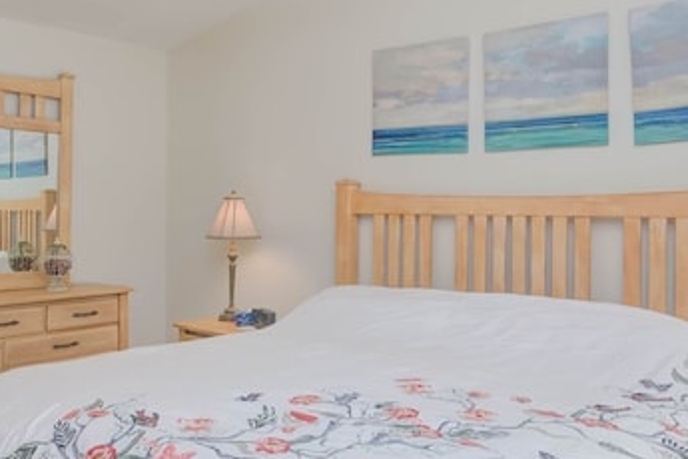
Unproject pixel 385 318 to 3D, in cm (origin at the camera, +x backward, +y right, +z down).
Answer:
(-283, 17, 36)

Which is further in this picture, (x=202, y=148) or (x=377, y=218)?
(x=202, y=148)

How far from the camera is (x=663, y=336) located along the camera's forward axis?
7.56ft

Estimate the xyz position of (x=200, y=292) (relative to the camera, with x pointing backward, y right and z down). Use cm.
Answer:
(-444, -95, 41)

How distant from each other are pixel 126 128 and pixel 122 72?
373mm

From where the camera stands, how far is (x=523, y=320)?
259cm

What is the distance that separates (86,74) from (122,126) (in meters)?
0.41

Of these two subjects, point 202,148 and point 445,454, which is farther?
point 202,148

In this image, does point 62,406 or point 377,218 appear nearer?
point 62,406

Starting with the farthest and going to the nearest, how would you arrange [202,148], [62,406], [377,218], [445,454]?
1. [202,148]
2. [377,218]
3. [62,406]
4. [445,454]

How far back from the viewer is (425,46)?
3357 mm

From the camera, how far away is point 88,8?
150 inches

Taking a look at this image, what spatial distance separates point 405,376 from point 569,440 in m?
0.72

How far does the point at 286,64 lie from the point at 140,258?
5.48 ft

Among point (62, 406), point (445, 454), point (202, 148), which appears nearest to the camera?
point (445, 454)

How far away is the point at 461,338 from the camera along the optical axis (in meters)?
2.62

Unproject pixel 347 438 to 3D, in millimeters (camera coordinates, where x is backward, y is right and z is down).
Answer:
(-1547, 6, 464)

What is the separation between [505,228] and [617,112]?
0.67 metres

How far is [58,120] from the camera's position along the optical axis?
4012 mm

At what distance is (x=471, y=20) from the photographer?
3.22 metres

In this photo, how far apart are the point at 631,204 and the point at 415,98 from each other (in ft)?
3.82

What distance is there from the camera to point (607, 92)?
2.85 m

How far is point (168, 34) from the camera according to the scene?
172 inches
